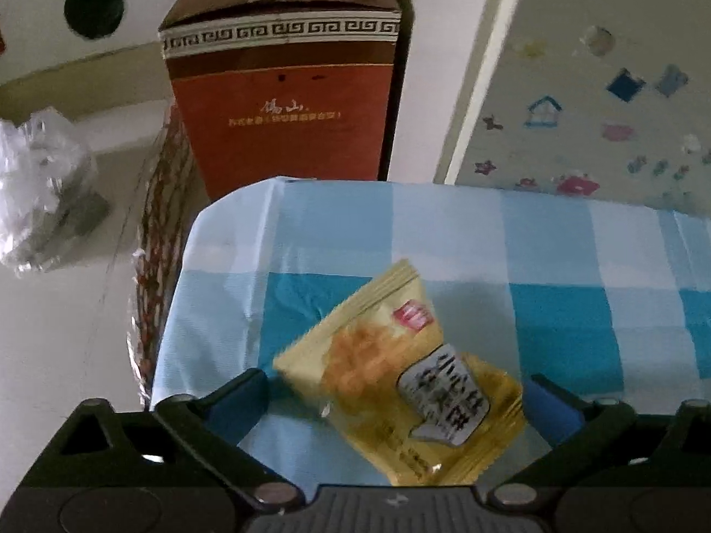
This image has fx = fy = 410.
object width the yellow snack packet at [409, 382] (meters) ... 0.049
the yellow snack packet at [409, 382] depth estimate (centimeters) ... 13.8
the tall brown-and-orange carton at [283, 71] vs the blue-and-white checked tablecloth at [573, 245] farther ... tall brown-and-orange carton
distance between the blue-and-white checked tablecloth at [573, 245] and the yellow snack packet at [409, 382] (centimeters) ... 11.7
